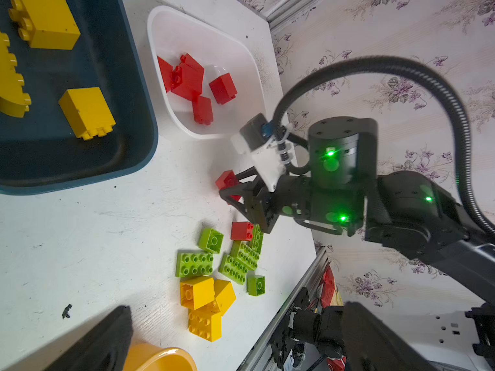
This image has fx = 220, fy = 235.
Give the two-axis move, ignoring depth, that centers the gripper on the white plastic tray near (180, 34).
0.091 m to the left, 0.138 m up

How deep is the white plastic tray near (180, 34) relative to the fingertips, in the gripper's pointing direction?
0.331 m

how far to the dark teal-blue plastic tray near (11, 155) from the fingertips
0.248 m

